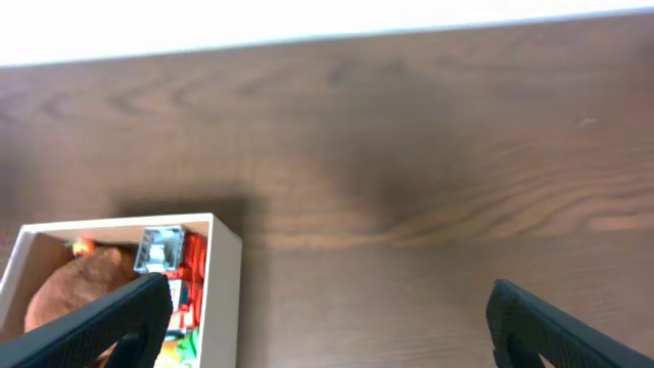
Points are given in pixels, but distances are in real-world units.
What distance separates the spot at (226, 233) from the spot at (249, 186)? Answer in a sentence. The straight-line distance between the spot at (226, 233) and the spot at (249, 186) is 4.0 inches.
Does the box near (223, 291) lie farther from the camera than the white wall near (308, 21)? No
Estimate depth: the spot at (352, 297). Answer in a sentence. Measured from the camera, the spot at (352, 297) is 14.3 inches away.
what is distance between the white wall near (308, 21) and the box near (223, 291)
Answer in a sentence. The Euclidean distance from the white wall near (308, 21) to the box near (223, 291) measures 16.0 inches.
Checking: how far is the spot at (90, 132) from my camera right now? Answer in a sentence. Seen from the camera, the spot at (90, 132) lies at a depth of 19.0 inches.
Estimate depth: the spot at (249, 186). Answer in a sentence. Measured from the camera, the spot at (249, 186) is 16.9 inches away.
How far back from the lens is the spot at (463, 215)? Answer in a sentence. In camera coordinates, the spot at (463, 215) has a depth of 15.6 inches.
